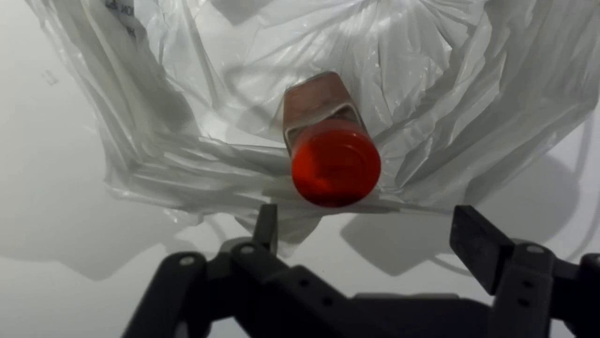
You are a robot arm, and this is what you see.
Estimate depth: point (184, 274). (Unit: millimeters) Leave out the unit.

102

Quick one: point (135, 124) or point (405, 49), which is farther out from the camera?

point (405, 49)

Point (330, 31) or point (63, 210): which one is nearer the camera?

point (330, 31)

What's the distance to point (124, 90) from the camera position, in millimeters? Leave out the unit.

200

